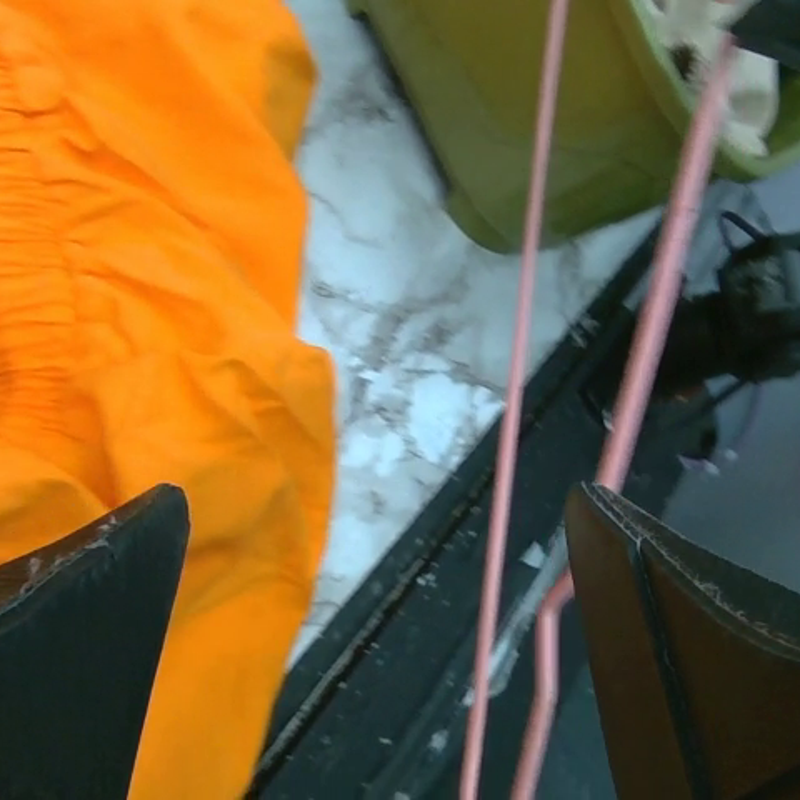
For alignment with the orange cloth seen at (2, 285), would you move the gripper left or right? left
